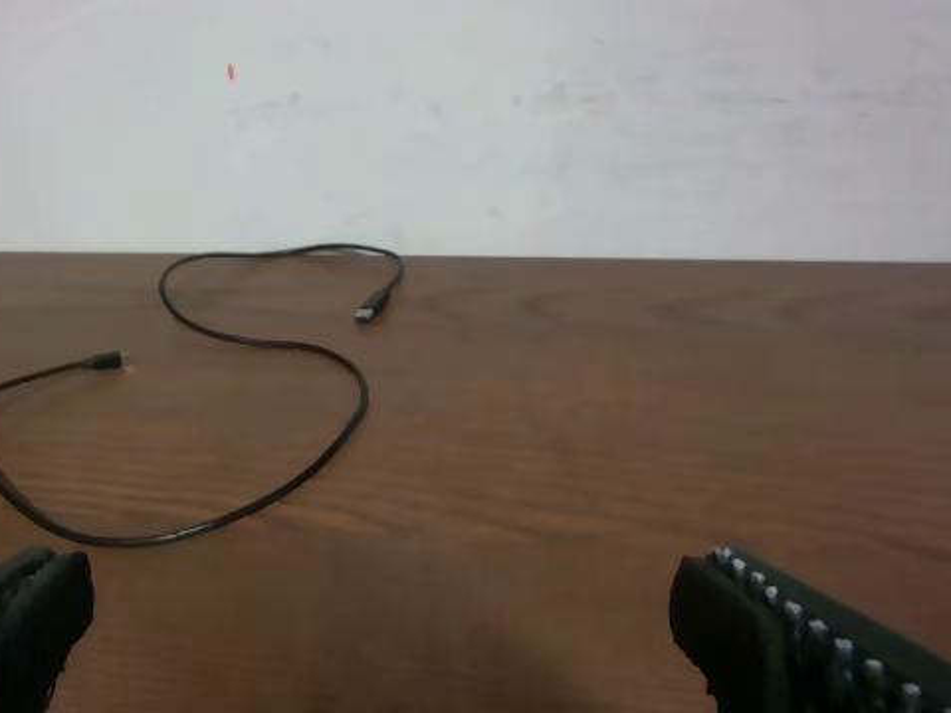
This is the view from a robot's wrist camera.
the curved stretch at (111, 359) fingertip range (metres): 0.42
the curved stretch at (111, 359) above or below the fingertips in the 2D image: above
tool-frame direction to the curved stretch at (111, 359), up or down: down
